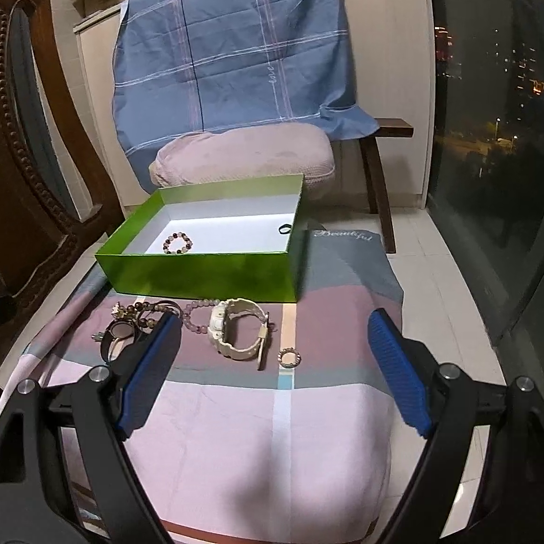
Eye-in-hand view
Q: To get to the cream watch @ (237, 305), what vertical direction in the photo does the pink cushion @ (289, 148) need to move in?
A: down
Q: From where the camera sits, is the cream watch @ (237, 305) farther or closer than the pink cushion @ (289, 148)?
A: closer
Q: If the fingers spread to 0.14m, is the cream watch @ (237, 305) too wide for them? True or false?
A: false
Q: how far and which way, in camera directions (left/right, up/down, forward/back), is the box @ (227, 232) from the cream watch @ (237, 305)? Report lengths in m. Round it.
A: 0.04m left, then 0.08m up, then 0.17m forward
